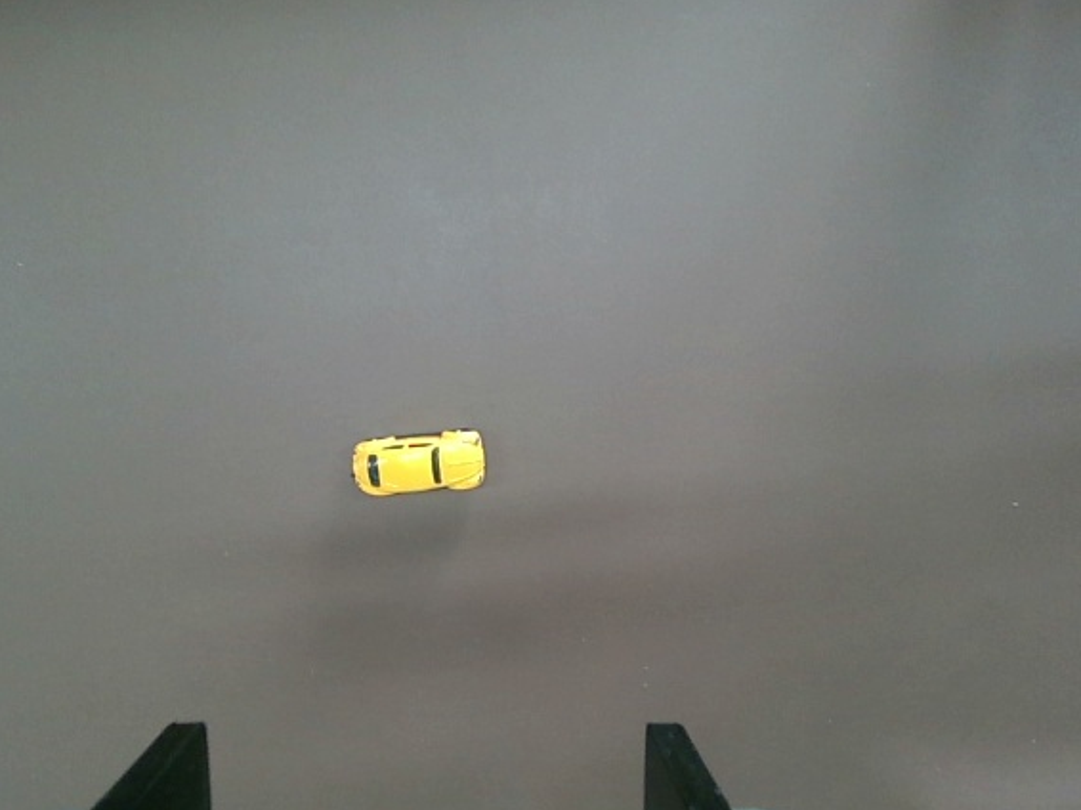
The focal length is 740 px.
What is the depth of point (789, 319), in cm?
59.0
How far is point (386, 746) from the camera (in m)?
0.65
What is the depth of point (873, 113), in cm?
56.4
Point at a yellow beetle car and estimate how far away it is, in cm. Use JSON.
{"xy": [421, 465], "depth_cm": 57.8}
